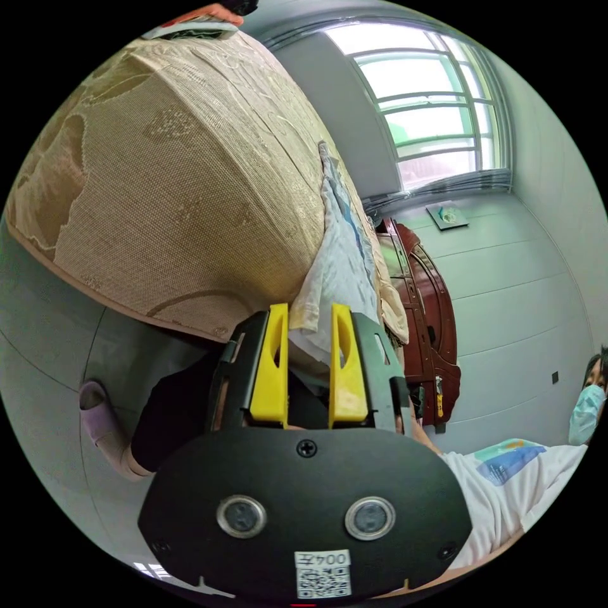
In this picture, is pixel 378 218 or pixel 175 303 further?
pixel 378 218

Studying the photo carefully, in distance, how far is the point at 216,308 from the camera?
1.122 ft

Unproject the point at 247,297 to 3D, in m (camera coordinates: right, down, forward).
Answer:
(-0.115, -0.026, 0.346)

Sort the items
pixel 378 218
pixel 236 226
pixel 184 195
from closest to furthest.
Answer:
pixel 184 195 → pixel 236 226 → pixel 378 218

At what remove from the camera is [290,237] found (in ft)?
0.99

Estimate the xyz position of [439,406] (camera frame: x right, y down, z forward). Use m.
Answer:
(2.035, 1.465, 2.044)

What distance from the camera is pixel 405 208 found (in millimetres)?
4171

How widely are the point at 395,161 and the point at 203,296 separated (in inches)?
204.66

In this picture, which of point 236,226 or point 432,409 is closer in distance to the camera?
point 236,226

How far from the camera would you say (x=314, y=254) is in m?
0.38

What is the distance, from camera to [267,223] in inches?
10.25

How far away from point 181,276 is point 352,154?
15.738 ft

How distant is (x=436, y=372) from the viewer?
7.739 feet

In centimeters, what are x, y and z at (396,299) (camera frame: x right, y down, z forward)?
(124.8, -15.1, 229.2)

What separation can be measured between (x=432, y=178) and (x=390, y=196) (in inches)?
57.35

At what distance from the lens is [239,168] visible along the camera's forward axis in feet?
0.64

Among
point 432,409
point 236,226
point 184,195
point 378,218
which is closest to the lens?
point 184,195

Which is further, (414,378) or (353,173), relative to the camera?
(353,173)

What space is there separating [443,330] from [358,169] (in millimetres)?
4045

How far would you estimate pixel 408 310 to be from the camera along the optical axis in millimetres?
2755

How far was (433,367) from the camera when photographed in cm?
233.3

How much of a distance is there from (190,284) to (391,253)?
390.6 cm

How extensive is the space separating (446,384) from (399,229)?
3.58m
